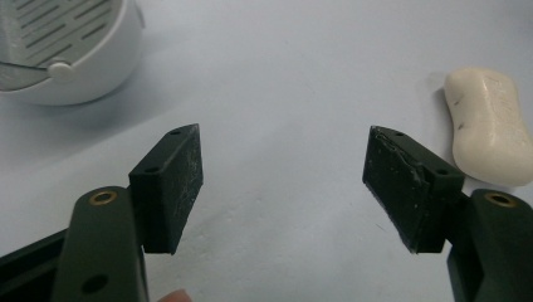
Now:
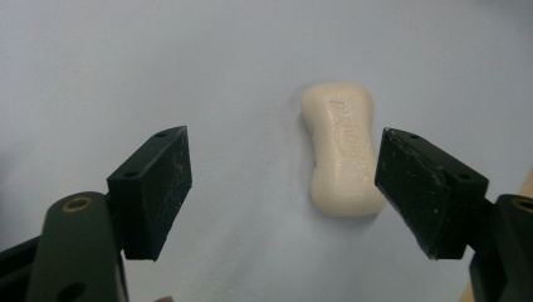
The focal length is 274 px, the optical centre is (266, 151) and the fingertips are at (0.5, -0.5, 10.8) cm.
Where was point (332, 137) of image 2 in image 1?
[488, 104]
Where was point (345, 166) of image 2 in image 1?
[502, 130]
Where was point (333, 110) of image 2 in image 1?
[488, 83]
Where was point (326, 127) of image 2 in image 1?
[480, 95]
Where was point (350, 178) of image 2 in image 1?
[508, 140]
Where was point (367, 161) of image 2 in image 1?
[523, 130]
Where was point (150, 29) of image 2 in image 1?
out of view
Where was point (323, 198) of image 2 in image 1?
[473, 155]
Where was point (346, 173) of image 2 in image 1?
[504, 136]
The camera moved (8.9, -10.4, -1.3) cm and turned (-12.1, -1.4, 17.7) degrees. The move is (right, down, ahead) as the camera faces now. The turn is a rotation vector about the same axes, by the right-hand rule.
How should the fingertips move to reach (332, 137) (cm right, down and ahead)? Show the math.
Match in image 1: (488, 104)
Lens distortion: small
Corrected for the turn = (488, 104) rotated by (12.1, 1.4, -17.7) degrees = (483, -36)
Shift in y = -36 - 137 = -173 px
Pixels from centre = -36 - 151 = -187 px
Depth = (focal length * move down - pixels from centre * move ahead) / shift = (274 * (-10.4) - (-187) * (-1.3)) / (-173) = (-2849.6 - 243.1) / (-173) = -3092.7 / (-173) = 17.9 cm
Right of the camera = (x - centre x) * depth / focal length = (332 - 266) * 17.9 / 274 = 4.3 cm
Down from the camera = (y - centre y) * depth / focal length = (137 - 151) * 17.9 / 274 = -0.9 cm
From the fingertips = (right, down, depth) - fingertips = (4.3, -0.9, 17.9) - (0.5, -0.5, 10.8) = (3.8, -0.4, 7.1) cm
Between the fingers? no
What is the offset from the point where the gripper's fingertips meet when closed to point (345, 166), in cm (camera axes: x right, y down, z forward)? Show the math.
Match in image 1: (502, 130)
Lens distortion: small
Corrected for the turn = (502, 130) rotated by (12.1, 1.4, -17.7) degrees = (502, -11)
Shift in y = -11 - 166 = -177 px
Pixels from centre = -11 - 151 = -162 px
Depth = (focal length * move down - pixels from centre * move ahead) / shift = (274 * (-10.4) - (-162) * (-1.3)) / (-177) = (-2849.6 - 210.6) / (-177) = -3060.2 / (-177) = 17.3 cm
Right of the camera = (x - centre x) * depth / focal length = (345 - 266) * 17.3 / 274 = 5.0 cm
Down from the camera = (y - centre y) * depth / focal length = (166 - 151) * 17.3 / 274 = 0.9 cm
From the fingertips = (right, down, depth) - fingertips = (5.0, 0.9, 17.3) - (0.5, -0.5, 10.8) = (4.5, 1.4, 6.5) cm
Between the fingers? no
